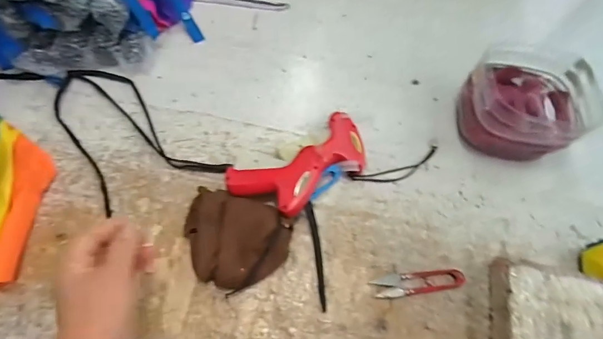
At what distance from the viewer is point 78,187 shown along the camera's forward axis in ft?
1.636

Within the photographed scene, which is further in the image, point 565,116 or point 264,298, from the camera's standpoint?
point 565,116

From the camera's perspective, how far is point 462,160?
0.545 m

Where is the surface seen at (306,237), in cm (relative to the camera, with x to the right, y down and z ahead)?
(0.7, 8.8, 47.3)

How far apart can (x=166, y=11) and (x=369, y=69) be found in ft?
1.190

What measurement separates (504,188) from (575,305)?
0.581ft

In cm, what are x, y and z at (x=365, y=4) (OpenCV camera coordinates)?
(12.4, -32.2, 71.5)

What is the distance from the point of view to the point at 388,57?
2.120ft

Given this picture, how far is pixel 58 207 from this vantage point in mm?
484

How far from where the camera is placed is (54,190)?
1.611ft

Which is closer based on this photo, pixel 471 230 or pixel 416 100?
pixel 471 230

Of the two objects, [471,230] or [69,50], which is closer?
[471,230]

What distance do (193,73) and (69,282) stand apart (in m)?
0.400

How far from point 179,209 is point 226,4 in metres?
0.403

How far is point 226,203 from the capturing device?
1.520 ft

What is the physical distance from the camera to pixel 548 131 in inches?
19.62

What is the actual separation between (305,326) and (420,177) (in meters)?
0.261

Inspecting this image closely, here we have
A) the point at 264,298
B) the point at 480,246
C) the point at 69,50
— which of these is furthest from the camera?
the point at 69,50

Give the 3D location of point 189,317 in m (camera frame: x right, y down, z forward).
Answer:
(-0.129, 0.171, 0.424)

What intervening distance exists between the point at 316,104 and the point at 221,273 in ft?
0.979

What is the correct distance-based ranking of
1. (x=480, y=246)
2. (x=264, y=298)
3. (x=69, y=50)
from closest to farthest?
(x=264, y=298), (x=480, y=246), (x=69, y=50)

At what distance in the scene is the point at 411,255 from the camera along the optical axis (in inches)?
18.75

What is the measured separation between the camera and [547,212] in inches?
20.24
